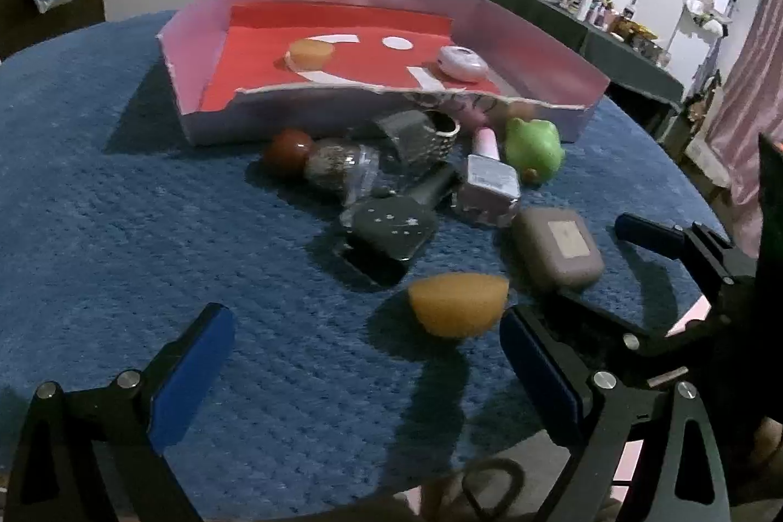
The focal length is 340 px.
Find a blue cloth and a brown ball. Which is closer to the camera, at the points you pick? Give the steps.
Blue cloth: pixel (90, 235), depth: about 12.3 cm
Brown ball: pixel (285, 158), depth: about 15.7 cm
Comparison: 12.3 < 15.7
Answer: blue cloth
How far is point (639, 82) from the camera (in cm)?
116.2
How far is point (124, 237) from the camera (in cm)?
12.8
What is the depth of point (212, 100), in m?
0.202
